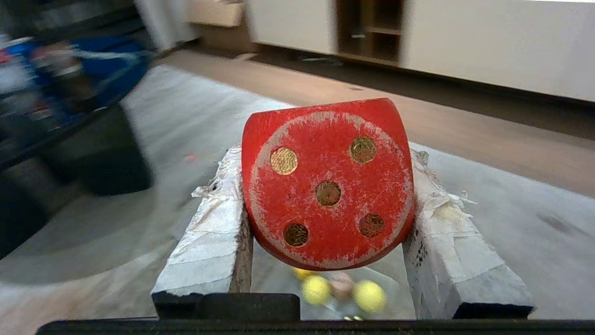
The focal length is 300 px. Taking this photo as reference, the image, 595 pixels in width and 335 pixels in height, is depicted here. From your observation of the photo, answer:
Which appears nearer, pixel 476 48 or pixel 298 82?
pixel 476 48

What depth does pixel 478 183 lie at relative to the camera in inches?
37.27

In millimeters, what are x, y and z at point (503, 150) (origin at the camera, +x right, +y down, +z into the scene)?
(725, -70, 1049)

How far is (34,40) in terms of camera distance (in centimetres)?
79.8

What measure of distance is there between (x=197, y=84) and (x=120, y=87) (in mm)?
1008

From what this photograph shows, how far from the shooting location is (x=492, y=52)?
1101mm

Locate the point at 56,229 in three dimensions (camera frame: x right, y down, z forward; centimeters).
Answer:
(-82.7, 20.2, 101.4)

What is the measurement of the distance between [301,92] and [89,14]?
1.348 meters

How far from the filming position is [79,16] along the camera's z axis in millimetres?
1702

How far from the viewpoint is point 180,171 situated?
1.165 meters

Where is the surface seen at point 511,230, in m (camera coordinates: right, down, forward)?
(0.581, 0.166, 0.811)

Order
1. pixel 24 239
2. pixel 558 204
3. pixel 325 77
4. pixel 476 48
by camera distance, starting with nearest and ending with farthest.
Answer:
1. pixel 558 204
2. pixel 24 239
3. pixel 476 48
4. pixel 325 77

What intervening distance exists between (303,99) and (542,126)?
0.985 meters

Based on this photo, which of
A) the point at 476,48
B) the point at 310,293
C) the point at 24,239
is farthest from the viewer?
the point at 476,48

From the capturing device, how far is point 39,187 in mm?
1200

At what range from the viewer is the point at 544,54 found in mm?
1012

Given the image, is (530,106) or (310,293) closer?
(310,293)

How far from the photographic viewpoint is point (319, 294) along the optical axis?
0.688m

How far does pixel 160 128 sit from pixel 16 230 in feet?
2.162

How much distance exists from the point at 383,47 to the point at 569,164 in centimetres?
87.4

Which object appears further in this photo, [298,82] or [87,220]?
[298,82]

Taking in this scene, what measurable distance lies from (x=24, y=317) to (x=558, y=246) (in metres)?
1.406

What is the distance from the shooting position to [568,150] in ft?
3.319
